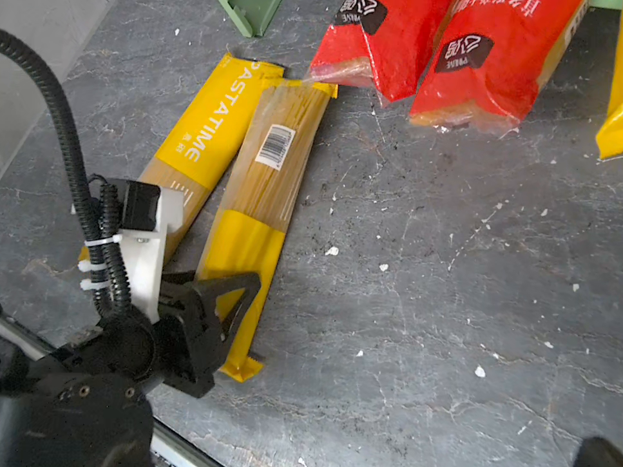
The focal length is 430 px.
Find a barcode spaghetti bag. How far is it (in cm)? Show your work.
Pixel: (265, 182)
Opposite edges: (215, 215), (285, 233)
Size in the image = √((285 - 215)² + (233 - 215)²) = 72 px
True size ≈ 6.7 cm
Distance from the camera = focal length · true size / size in the image = 430 · 6.7 / 72 = 40.0 cm
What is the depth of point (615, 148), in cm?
23.4
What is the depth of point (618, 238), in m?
0.343
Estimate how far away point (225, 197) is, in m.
0.423
